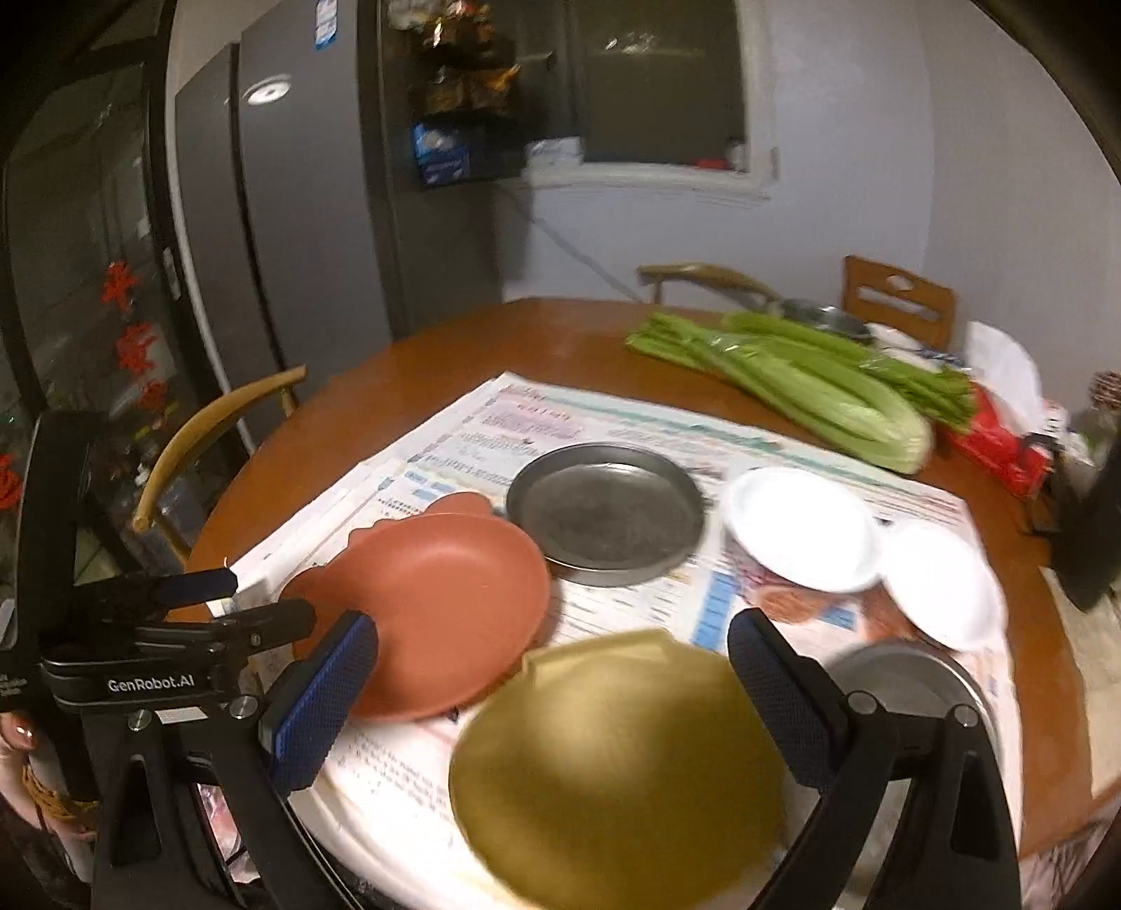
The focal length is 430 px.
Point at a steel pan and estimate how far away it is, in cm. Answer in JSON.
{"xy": [607, 515], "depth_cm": 31.1}
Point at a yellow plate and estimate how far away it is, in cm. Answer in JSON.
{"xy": [617, 764], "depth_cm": 17.1}
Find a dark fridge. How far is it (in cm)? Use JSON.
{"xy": [316, 211], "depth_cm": 75.3}
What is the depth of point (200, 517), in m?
1.14
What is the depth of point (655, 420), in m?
0.41
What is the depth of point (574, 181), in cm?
115.5
